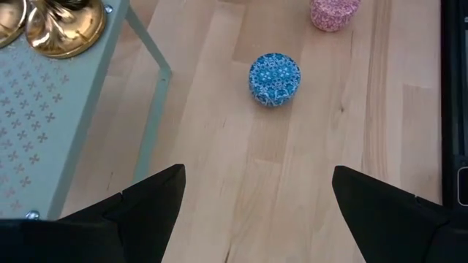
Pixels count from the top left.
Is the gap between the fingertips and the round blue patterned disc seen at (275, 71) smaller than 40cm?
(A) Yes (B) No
A
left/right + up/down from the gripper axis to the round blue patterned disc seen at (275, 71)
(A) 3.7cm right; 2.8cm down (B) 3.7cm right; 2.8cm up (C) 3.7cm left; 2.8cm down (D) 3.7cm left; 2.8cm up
B
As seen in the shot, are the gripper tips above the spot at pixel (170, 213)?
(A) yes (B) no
A
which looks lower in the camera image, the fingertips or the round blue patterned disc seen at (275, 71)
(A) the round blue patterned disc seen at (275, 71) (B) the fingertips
B
